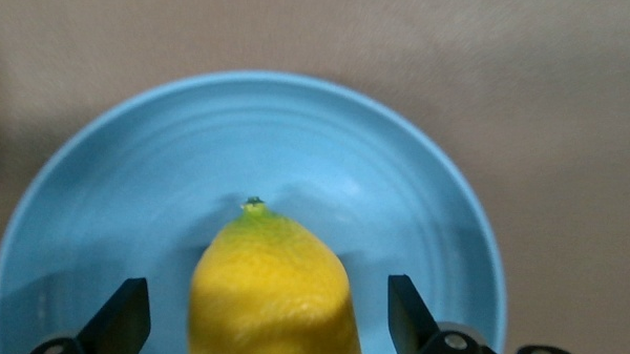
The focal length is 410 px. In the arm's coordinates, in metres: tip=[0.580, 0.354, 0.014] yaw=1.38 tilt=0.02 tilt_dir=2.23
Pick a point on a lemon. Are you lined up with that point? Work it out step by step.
Lemon: pixel (274, 302)
Going straight down, the gripper lands at: (269, 281)
Gap right in the image ≈ 0.003 m
Gap up in the image ≈ 0.011 m (as if seen from straight overhead; perspective puts the point's pixel below the landing spot)
Image right, in the arm's axes = (cos(yaw), sin(yaw)) = (cos(1.38), sin(1.38)) = (0.190, 0.982)
Image up, in the arm's axes = (-sin(yaw), cos(yaw)) = (-0.982, 0.190)
Move = gap right × image right + gap up × image up = 0.003 × (0.190, 0.982) + 0.011 × (-0.982, 0.190) = (-0.010, 0.005) m
Target = tip + move = (0.580, 0.354) + (-0.010, 0.005) = (0.570, 0.359) m
Length of the move = √((-0.010)² + 0.005²) = 0.011 m
Lined up (within 0.02 m)? 0.011 < 0.02, so yes
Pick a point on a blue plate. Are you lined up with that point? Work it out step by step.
Blue plate: pixel (243, 144)
Going straight down, the gripper lands at: (269, 281)
Gap right in the image ≈ -0.010 m
Gap up in the image ≈ 0.055 m
Image right, in the arm's axes = (cos(yaw), sin(yaw)) = (cos(1.38), sin(1.38)) = (0.190, 0.982)
Image up, in the arm's axes = (-sin(yaw), cos(yaw)) = (-0.982, 0.190)
Move = gap right × image right + gap up × image up = -0.010 × (0.190, 0.982) + 0.055 × (-0.982, 0.190) = (-0.056, 0.001) m
Target = tip + move = (0.580, 0.354) + (-0.056, 0.001) = (0.524, 0.355) m
Length of the move = √((-0.056)² + 0.001²) = 0.056 m
Lined up (within 0.02 m)? 0.056 ≥ 0.02, so no
